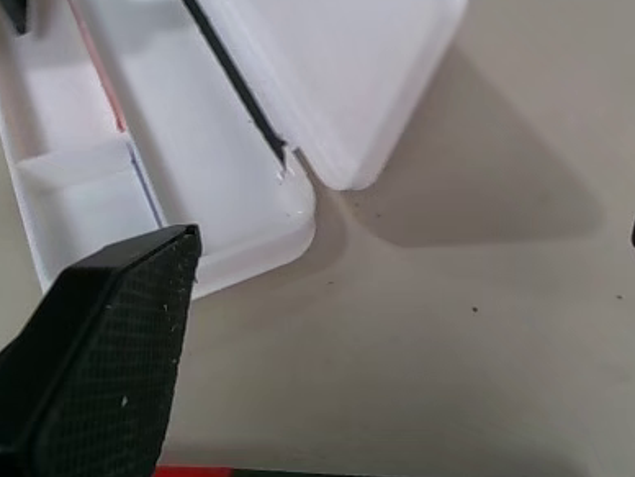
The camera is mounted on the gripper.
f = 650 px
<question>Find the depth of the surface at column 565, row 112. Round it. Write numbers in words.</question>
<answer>Twenty-six centimetres.</answer>
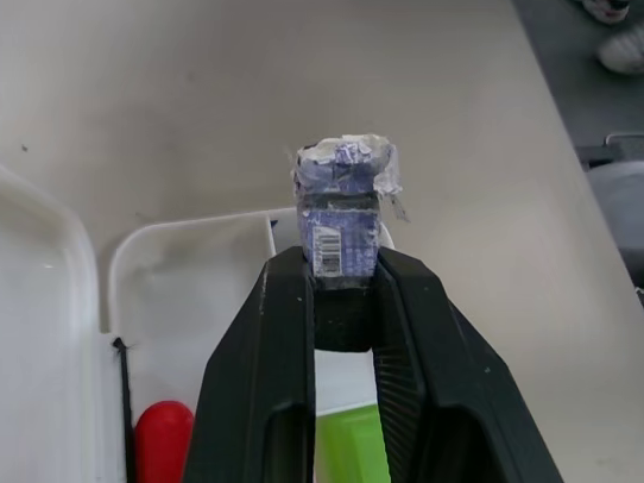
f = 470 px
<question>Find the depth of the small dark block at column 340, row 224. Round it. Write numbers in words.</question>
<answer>Nine centimetres.</answer>
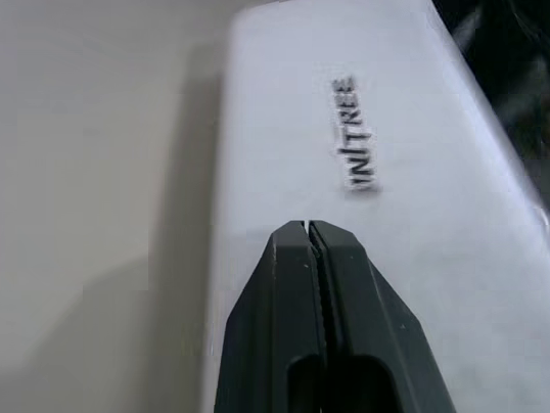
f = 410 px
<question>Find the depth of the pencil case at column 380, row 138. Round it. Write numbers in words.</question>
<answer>Eleven centimetres.</answer>
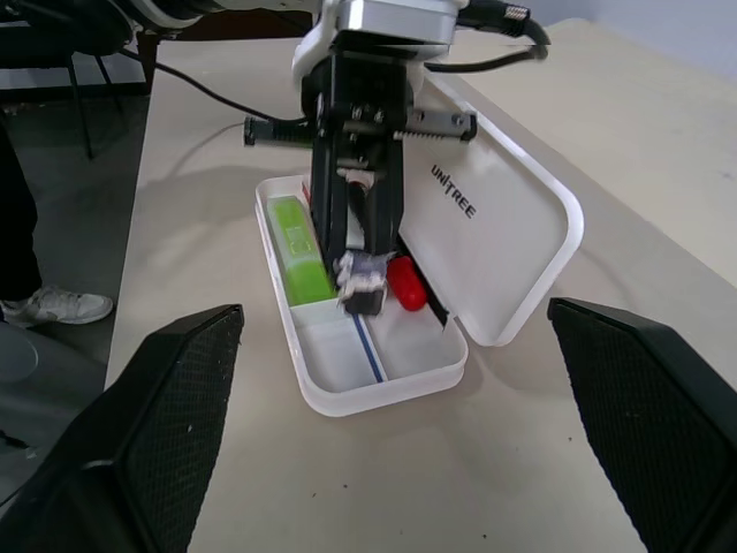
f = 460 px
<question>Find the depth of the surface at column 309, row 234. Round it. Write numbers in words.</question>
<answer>Twenty-three centimetres.</answer>
